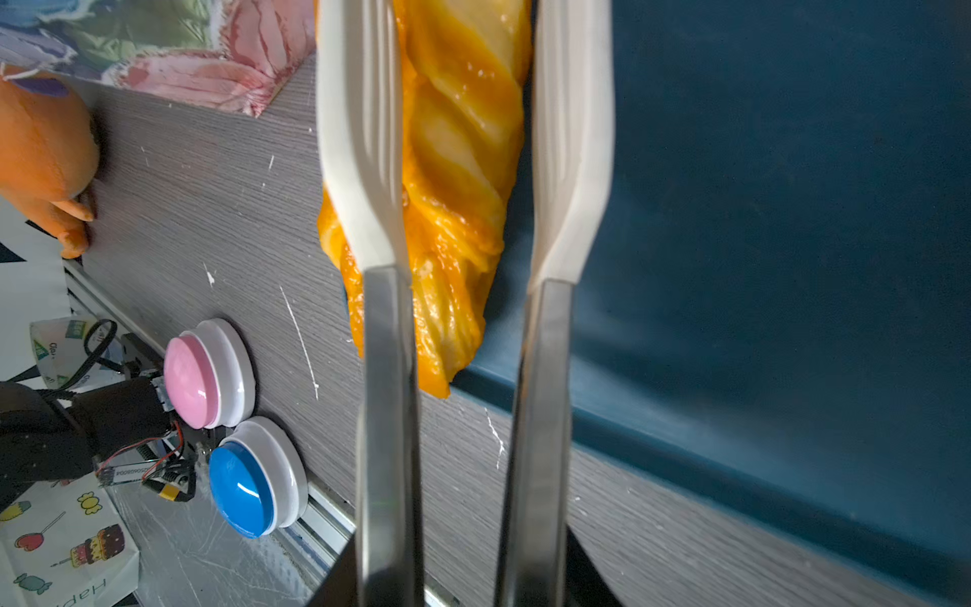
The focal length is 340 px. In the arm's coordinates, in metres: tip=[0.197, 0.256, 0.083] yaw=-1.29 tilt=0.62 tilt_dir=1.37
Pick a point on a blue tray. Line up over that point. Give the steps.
Blue tray: pixel (770, 374)
Where the gripper would land: (541, 402)
Gap right in the image ≈ 0.074 m
Gap up in the image ≈ 0.028 m
Image right, in the arm's axes = (cos(yaw), sin(yaw)) = (cos(-1.29), sin(-1.29)) = (0.277, -0.961)
Image up, in the arm's axes = (-sin(yaw), cos(yaw)) = (0.961, 0.277)
Move = gap right · image right + gap up · image up = 0.074 · (0.277, -0.961) + 0.028 · (0.961, 0.277) = (0.047, -0.063) m
New position = tip + move = (0.197, 0.256) + (0.047, -0.063) = (0.244, 0.193) m
Length of the move = √(0.047² + (-0.063)²) = 0.079 m
Lined up before the move (within 0.02 m)? 0.079 ≥ 0.02, so no
